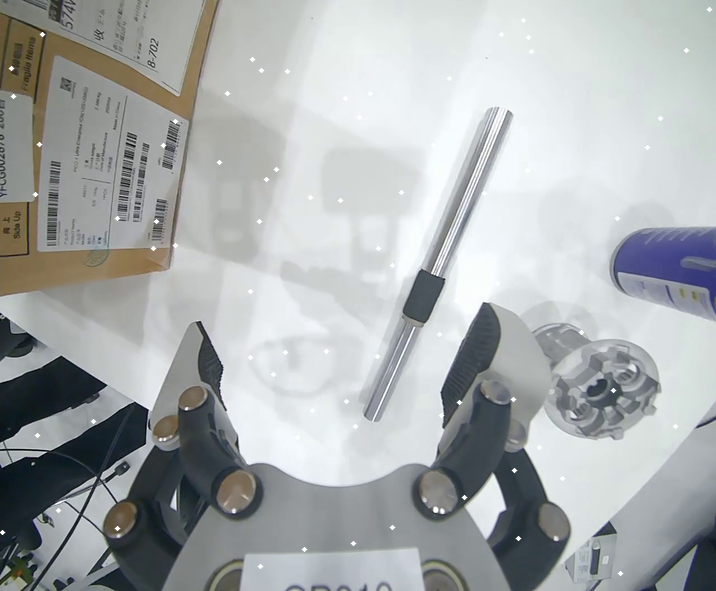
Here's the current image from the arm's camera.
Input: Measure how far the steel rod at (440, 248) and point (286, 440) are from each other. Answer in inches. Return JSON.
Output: {"answer_in": 8.5}
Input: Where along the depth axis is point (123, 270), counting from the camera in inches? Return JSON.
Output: {"answer_in": 7.8}
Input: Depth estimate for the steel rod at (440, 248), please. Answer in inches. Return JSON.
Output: {"answer_in": 6.9}
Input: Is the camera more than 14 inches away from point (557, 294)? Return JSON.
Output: {"answer": false}
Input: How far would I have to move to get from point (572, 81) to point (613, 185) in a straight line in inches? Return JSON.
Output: {"answer_in": 2.6}
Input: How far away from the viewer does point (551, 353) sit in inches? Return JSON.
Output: {"answer_in": 6.2}
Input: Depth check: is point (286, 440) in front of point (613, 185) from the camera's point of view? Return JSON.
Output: {"answer": false}
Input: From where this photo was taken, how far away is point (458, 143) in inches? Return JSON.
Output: {"answer_in": 6.5}
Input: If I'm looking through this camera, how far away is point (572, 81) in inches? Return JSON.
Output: {"answer_in": 5.7}
